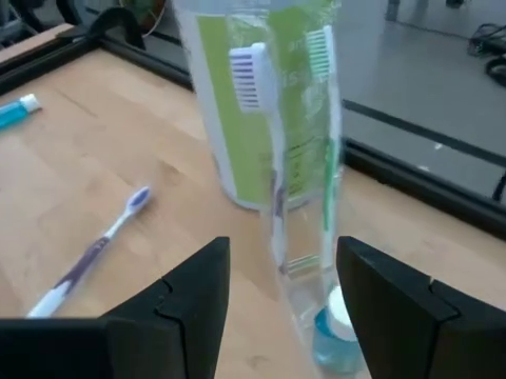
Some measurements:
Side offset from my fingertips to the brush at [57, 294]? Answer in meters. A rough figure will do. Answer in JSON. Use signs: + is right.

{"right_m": -0.17}

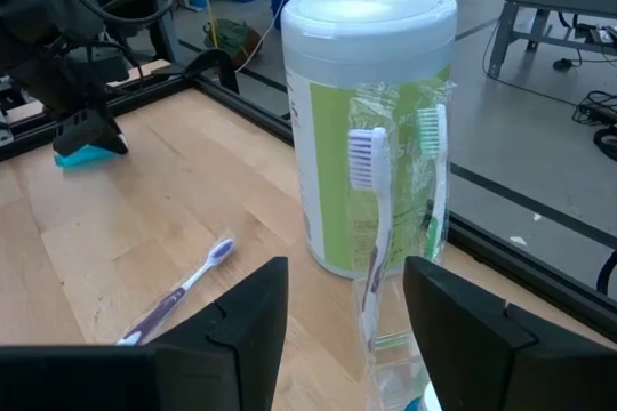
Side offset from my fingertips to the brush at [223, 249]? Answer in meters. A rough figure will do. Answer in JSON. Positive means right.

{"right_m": -0.09}

